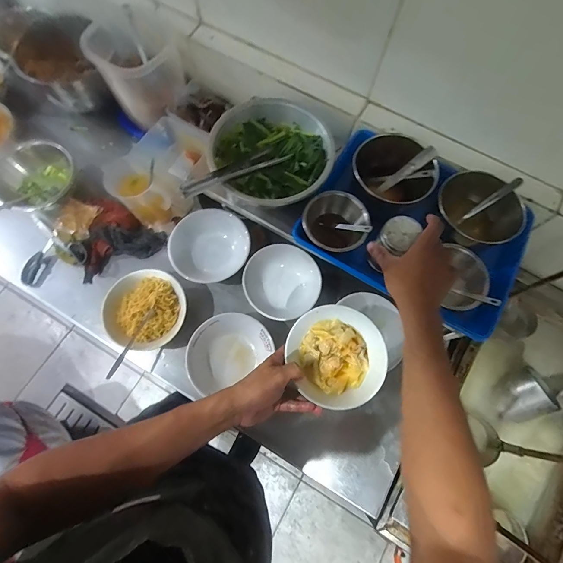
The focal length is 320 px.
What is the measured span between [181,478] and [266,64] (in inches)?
31.15

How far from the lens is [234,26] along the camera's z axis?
0.629m

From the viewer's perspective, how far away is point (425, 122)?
64.9 cm

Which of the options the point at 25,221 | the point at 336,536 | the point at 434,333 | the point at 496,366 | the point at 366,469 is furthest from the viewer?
the point at 336,536

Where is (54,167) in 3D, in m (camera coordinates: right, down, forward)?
(-0.534, -0.268, 0.754)

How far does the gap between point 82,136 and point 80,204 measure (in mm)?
256

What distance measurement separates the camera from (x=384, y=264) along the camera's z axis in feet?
1.536

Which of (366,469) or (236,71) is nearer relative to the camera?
(366,469)

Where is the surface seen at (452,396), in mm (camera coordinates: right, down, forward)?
(192, 129, 360)

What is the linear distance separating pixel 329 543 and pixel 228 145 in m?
1.527

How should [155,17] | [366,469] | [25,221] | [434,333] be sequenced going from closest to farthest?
1. [434,333]
2. [366,469]
3. [155,17]
4. [25,221]

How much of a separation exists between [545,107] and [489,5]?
203 millimetres

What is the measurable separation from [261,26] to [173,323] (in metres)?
0.583

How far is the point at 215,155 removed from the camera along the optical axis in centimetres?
57.4

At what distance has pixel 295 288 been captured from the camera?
2.154 ft

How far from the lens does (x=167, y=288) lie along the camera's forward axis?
0.621 meters

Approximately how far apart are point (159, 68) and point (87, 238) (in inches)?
15.01

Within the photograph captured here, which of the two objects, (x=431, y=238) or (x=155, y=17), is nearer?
(x=431, y=238)

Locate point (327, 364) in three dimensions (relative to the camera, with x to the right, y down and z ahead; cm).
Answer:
(7.2, 13.1, 50.6)

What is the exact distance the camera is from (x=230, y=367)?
62.7 cm

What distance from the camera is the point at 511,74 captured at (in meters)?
0.590

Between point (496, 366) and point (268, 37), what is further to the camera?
point (496, 366)

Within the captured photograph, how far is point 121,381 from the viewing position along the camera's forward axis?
1.515 metres
